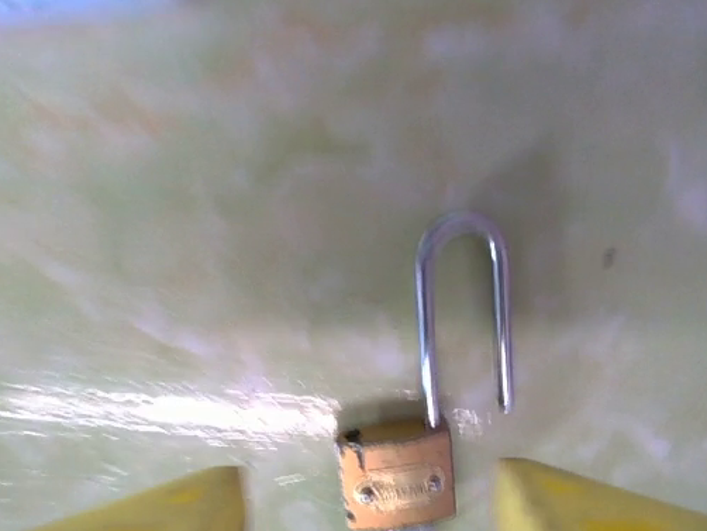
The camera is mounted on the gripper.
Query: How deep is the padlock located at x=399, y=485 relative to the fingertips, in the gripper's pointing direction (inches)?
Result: Approximately 1.5 inches.
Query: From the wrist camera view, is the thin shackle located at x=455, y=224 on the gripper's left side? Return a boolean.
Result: false
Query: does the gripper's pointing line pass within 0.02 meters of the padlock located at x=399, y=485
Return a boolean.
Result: false
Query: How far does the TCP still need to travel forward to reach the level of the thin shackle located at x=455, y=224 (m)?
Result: The thin shackle located at x=455, y=224: 0.063 meters.
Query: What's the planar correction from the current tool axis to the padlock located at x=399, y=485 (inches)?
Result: You'd move 0.3 inches right and 1.5 inches down.
